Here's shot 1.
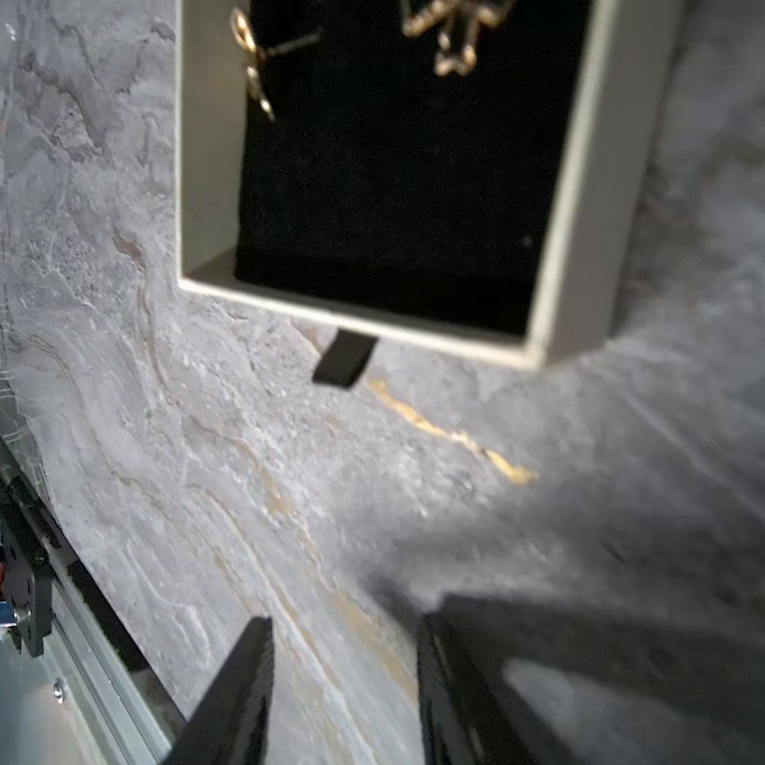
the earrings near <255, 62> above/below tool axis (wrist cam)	up by 10.1 cm
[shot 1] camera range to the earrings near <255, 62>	8.1 cm
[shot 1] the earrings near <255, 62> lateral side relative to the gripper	left
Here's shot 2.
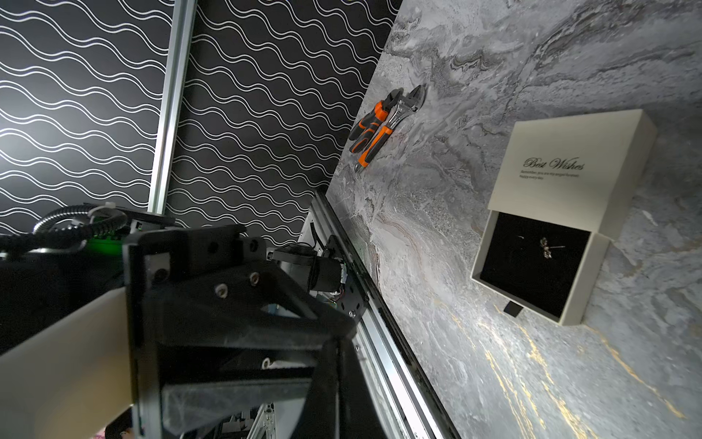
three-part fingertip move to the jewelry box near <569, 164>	right by 17.2 cm; up by 3.7 cm; forward by 12.0 cm
